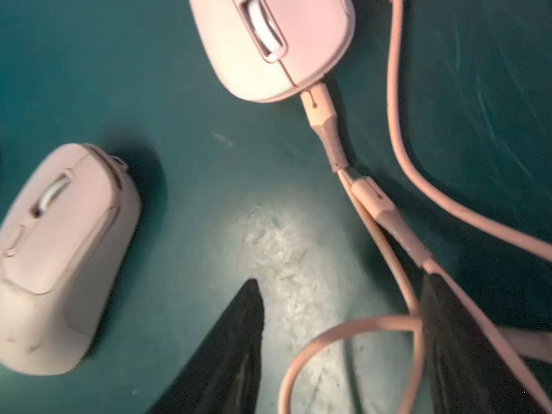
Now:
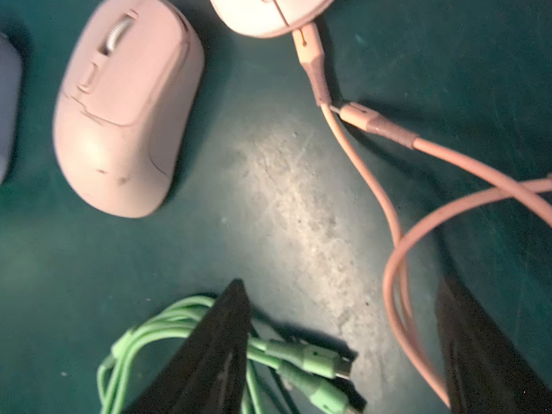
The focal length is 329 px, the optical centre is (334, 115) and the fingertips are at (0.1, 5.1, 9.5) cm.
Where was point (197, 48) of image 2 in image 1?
[131, 203]
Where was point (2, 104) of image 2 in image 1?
out of view
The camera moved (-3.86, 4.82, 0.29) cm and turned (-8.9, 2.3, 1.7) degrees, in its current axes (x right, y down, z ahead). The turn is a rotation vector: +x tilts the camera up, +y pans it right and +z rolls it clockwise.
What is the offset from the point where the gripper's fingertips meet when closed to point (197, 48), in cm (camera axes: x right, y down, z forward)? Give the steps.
In image 1: (131, 203)
Lens distortion: small, but non-square pixels can throw off triangulation
Depth: about 15.2 cm
Right of the camera: about -6.4 cm
Down from the camera: about -2.9 cm
From the fingertips = (right, down, depth) - fingertips = (-6.4, -2.9, 15.2) - (0.1, 5.1, 9.5) = (-6.5, -8.0, 5.7) cm
Between the fingers? no
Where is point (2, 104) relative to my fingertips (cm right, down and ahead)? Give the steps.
In image 1: out of view, so can't triangulate
Depth: about 21.2 cm
Right of the camera: about -21.5 cm
Down from the camera: about -0.6 cm
From the fingertips = (right, down, depth) - fingertips = (-21.5, -0.6, 21.2) - (0.1, 5.1, 9.5) = (-21.6, -5.7, 11.7) cm
Between the fingers? no
